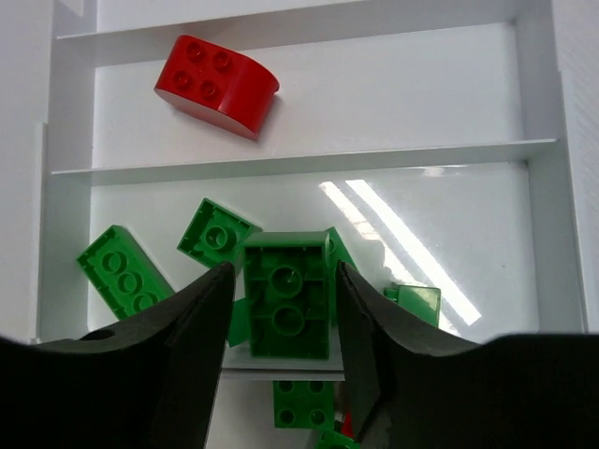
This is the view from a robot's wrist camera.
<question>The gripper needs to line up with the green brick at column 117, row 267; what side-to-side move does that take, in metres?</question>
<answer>left: 0.102m</answer>
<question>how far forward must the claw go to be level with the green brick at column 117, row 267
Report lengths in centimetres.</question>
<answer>about 3.7cm</answer>
